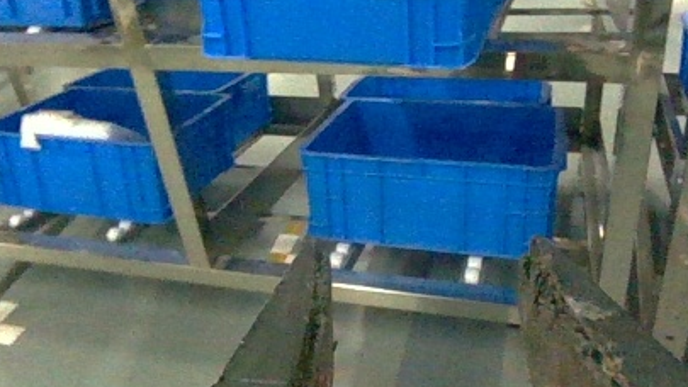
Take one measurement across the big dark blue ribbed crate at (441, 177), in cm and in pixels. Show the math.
Real size ≈ 40.8 cm
Opposite edges: (307, 173), (556, 182)
Apparent size = sqrt((556 - 307)^2 + (182 - 173)^2) = 249 px
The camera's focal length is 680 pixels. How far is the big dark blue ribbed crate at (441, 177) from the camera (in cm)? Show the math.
Depth = focal length * real size / apparent size = 680 * 40.8 / 249 = 111.4 cm
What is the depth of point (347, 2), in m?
0.733
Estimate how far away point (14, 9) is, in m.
1.062
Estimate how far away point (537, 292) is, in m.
0.094
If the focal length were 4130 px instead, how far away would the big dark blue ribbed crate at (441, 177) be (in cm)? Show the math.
Depth = focal length * real size / apparent size = 4130 * 40.8 / 249 = 676.7 cm
